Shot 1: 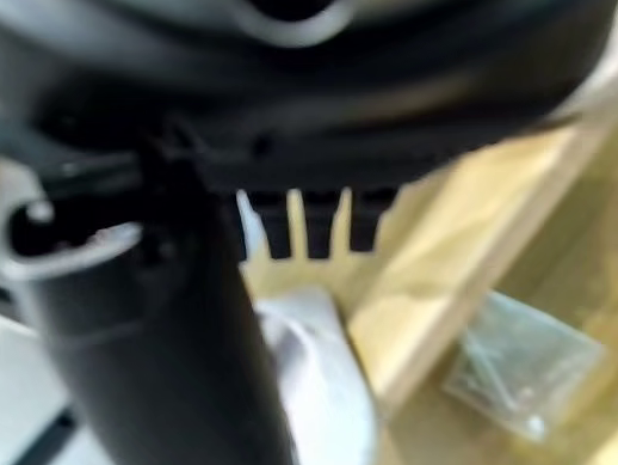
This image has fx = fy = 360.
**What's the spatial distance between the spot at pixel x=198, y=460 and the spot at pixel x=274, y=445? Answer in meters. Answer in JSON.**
{"result_m": 0.018}

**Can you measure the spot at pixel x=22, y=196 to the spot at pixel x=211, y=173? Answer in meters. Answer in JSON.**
{"result_m": 0.324}

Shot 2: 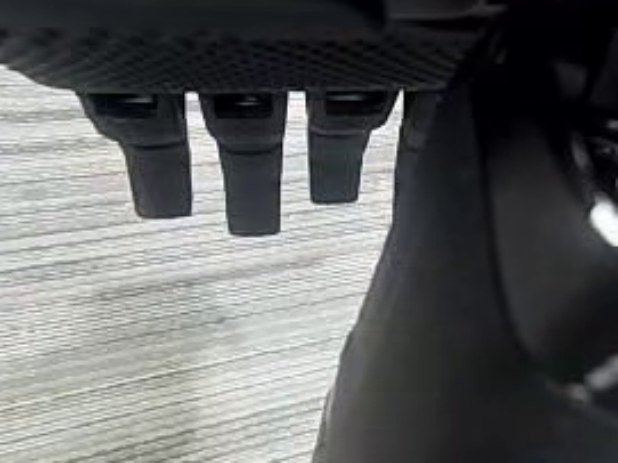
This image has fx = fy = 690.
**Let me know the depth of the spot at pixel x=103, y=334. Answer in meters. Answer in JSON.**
{"result_m": 0.571}

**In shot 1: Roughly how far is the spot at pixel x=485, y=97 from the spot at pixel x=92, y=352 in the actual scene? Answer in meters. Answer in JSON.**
{"result_m": 0.075}

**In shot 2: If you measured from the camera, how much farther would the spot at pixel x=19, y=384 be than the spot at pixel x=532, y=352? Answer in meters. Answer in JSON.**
{"result_m": 0.487}

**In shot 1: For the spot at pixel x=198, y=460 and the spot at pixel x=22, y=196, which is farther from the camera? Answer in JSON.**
{"result": "spot at pixel x=22, y=196"}

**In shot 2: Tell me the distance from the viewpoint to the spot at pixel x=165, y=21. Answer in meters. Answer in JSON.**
{"result_m": 0.069}

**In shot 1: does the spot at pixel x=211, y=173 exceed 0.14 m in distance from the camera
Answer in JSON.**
{"result": false}

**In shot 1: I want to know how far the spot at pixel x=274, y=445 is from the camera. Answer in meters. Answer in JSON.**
{"result_m": 0.085}

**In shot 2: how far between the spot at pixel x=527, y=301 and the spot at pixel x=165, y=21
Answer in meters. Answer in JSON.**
{"result_m": 0.045}

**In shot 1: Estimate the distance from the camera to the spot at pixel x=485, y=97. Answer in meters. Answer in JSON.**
{"result_m": 0.052}

